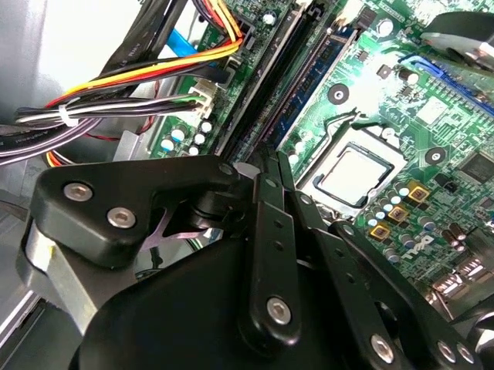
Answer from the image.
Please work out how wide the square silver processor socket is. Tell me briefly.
I'd estimate 2.2 inches.
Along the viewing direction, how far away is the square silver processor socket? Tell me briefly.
7.5 inches, roughly.
